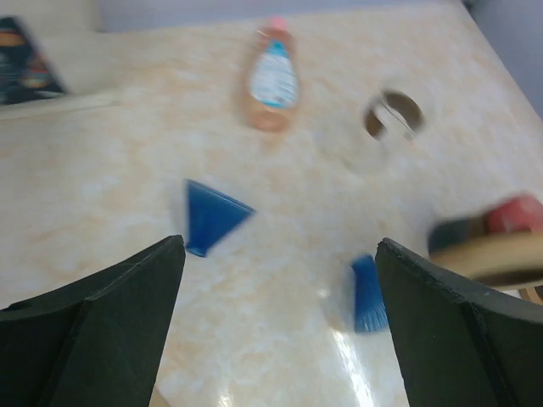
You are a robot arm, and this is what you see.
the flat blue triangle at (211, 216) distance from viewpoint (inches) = 17.3
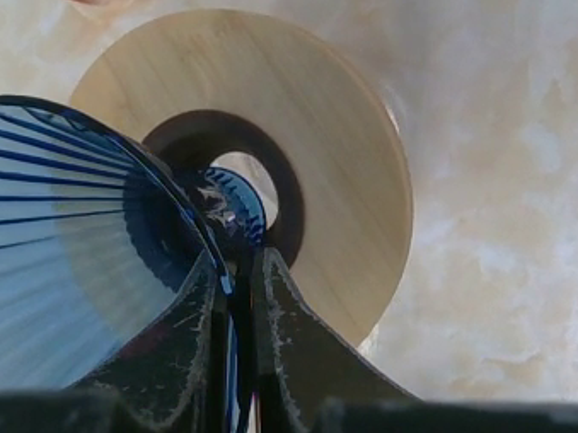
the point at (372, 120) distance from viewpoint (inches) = 7.2
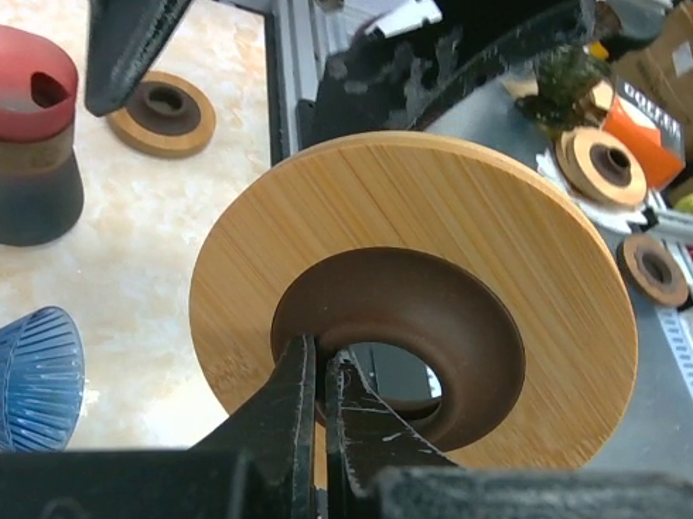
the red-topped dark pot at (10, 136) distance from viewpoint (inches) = 12.6
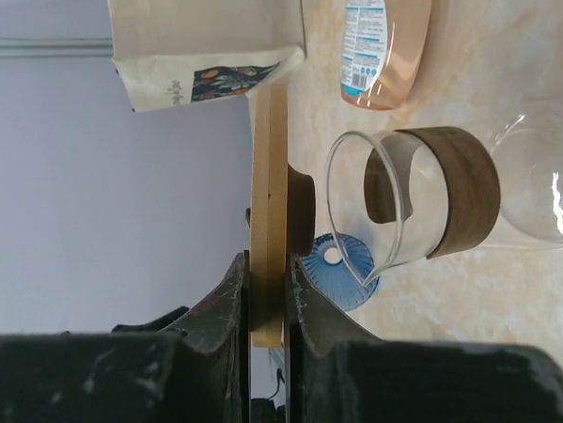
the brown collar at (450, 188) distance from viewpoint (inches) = 6.4
